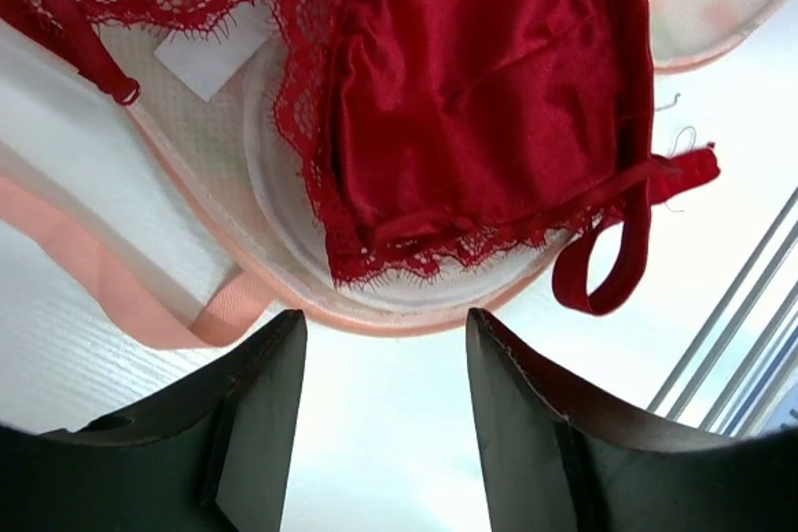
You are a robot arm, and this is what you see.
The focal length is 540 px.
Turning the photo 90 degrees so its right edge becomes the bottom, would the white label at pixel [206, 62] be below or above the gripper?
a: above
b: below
a
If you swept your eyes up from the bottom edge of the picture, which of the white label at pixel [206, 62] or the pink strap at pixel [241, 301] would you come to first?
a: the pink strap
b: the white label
a
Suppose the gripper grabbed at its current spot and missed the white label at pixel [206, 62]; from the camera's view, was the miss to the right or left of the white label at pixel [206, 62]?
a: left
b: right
b
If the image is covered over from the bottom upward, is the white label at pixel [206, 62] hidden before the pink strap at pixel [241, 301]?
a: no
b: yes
a
